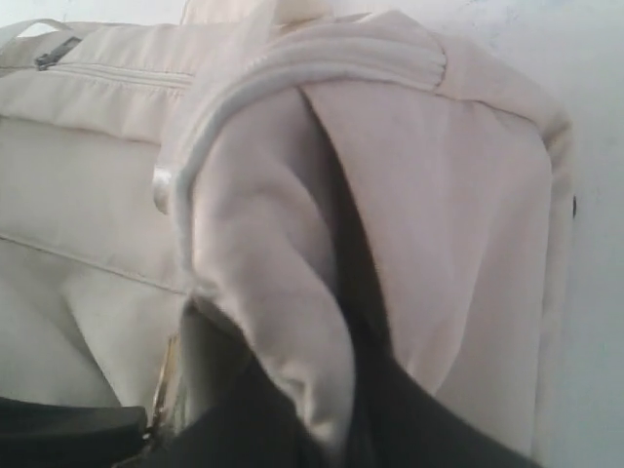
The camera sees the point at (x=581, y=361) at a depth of 224 mm.
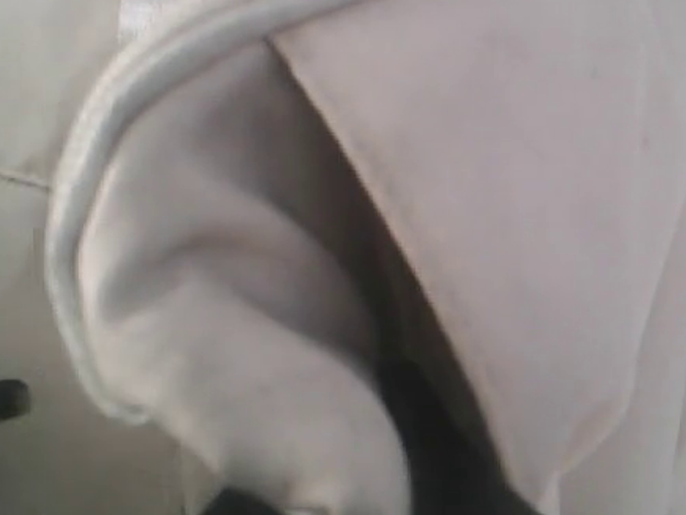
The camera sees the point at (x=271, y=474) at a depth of 85 mm.
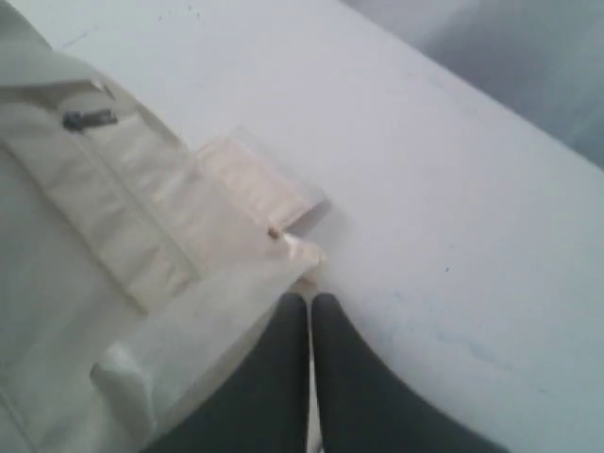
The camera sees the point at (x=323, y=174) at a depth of 432 mm.
